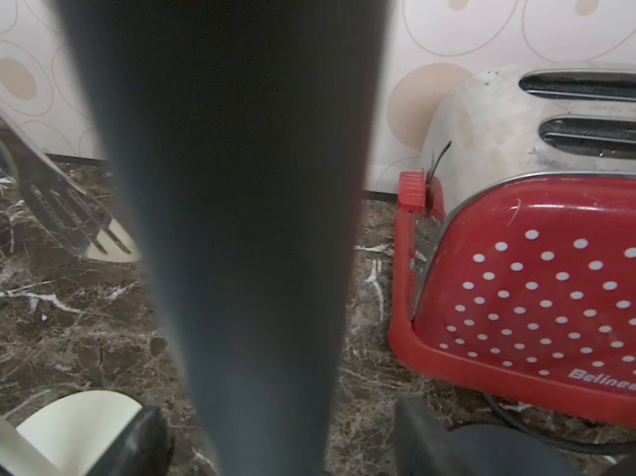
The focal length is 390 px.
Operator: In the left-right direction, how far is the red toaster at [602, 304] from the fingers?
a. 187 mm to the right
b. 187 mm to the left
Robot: a
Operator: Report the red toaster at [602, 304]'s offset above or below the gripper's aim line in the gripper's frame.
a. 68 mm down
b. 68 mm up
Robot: a
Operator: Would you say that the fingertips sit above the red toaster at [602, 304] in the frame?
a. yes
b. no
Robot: b
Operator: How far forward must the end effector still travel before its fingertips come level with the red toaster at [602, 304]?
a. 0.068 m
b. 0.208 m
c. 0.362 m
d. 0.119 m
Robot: d
